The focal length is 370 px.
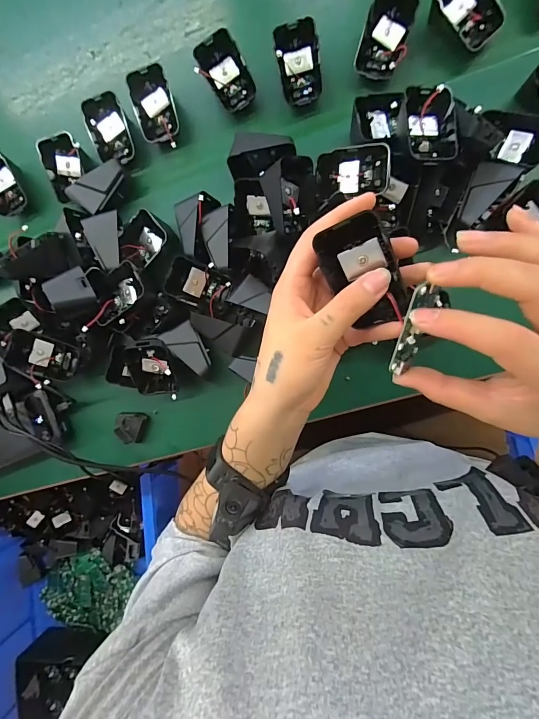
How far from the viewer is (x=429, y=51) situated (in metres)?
0.387

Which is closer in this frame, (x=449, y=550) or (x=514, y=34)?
(x=449, y=550)

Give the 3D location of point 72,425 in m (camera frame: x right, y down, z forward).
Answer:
(-0.237, 0.080, 0.441)

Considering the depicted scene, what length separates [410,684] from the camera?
15.0cm

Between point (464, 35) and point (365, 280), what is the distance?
0.331 meters

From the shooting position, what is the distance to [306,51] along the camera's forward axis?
37.8cm

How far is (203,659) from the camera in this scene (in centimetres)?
18.3

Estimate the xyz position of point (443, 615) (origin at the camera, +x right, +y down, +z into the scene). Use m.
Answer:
(0.082, 0.121, 0.173)

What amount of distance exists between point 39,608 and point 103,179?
890 mm

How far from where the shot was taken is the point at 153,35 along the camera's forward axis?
0.431 metres

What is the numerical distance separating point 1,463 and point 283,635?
0.411 meters

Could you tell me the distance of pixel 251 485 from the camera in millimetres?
300

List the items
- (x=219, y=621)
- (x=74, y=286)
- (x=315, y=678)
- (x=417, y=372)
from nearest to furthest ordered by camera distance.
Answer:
(x=315, y=678)
(x=219, y=621)
(x=417, y=372)
(x=74, y=286)

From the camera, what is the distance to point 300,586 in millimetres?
202

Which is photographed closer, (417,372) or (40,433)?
(417,372)

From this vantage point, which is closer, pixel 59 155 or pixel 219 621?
pixel 219 621

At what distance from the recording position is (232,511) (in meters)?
0.263

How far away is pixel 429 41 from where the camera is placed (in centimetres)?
38.4

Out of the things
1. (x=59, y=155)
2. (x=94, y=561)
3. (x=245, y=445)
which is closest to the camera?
(x=245, y=445)

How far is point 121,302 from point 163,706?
33.8 centimetres

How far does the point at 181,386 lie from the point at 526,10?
0.507 metres

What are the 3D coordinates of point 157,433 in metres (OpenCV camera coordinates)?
(-0.132, 0.087, 0.435)

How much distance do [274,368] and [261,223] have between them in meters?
0.219
